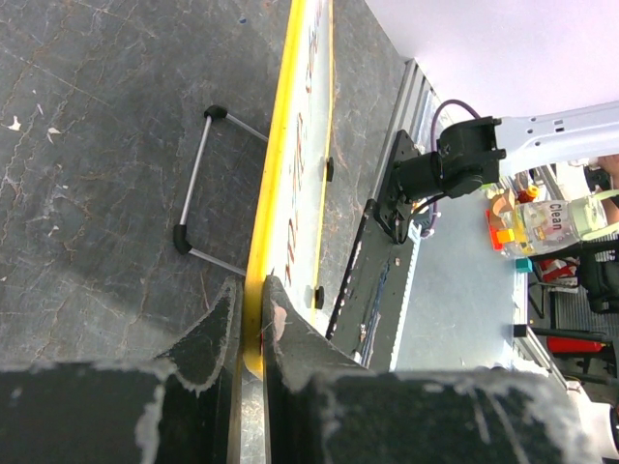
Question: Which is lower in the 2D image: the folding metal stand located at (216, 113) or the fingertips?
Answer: In the 2D image, the fingertips appear lower than the folding metal stand located at (216, 113).

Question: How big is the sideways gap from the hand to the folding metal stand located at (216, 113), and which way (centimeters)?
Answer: About 3.7 cm to the left.

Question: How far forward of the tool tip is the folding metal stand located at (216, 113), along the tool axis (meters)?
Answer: 0.270 m along the approach axis.

